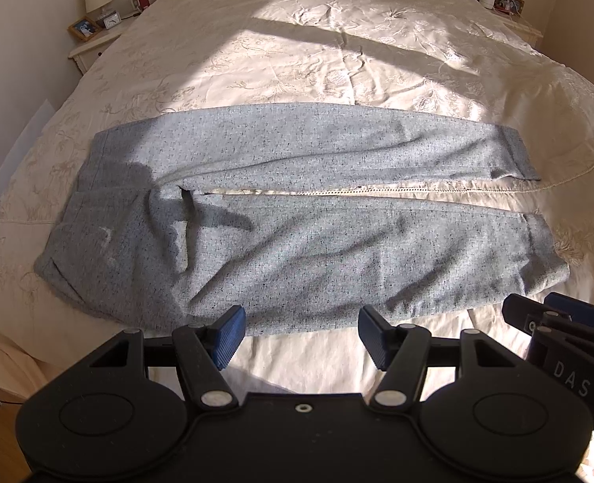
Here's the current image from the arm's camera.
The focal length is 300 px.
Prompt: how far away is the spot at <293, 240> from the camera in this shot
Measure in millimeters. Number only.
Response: 391

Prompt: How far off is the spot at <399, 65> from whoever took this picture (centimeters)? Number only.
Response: 60.1

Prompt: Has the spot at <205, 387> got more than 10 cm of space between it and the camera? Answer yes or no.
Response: No

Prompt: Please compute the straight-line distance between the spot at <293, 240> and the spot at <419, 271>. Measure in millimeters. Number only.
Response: 175

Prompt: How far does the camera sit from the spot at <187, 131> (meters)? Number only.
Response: 0.495

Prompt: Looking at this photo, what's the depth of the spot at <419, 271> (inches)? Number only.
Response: 14.6

